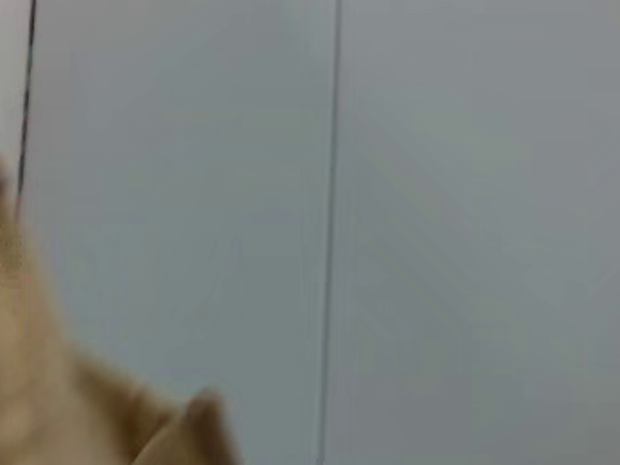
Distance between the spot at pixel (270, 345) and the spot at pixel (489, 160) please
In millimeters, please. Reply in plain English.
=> I get 216 mm.
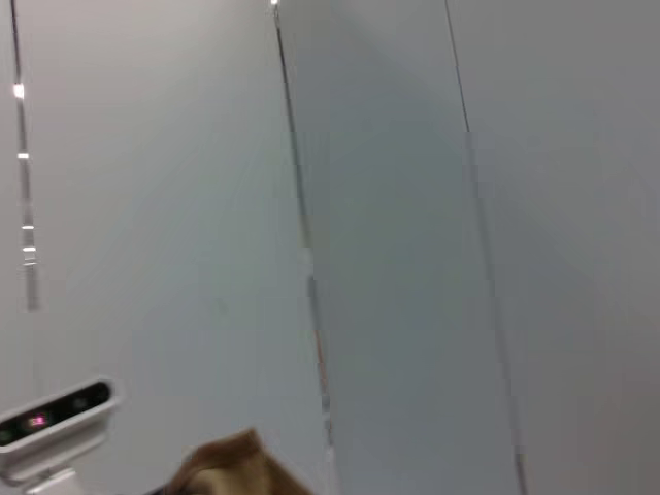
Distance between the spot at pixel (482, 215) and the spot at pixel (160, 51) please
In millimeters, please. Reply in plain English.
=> I get 568 mm.
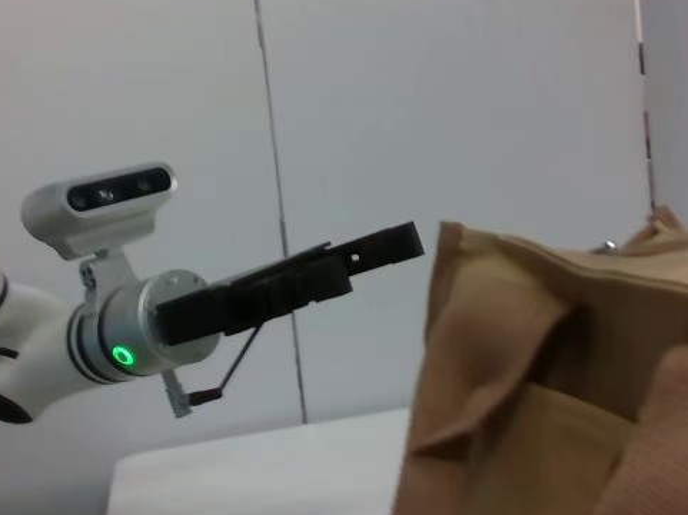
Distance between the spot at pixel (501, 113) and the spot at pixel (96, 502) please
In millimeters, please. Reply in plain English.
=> I get 559 mm.
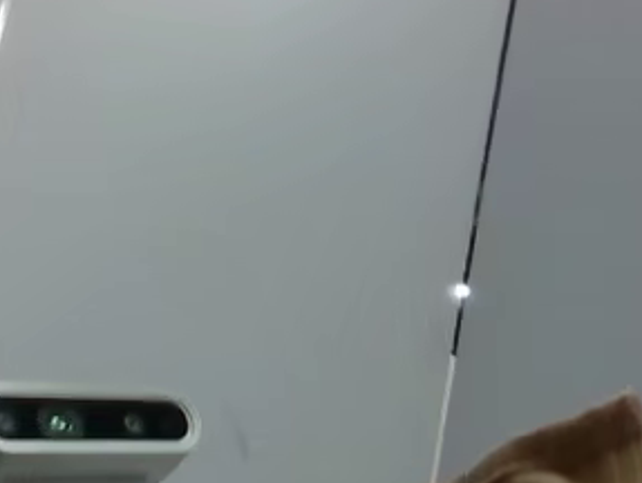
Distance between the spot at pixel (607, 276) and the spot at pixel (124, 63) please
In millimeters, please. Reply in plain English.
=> I get 363 mm.
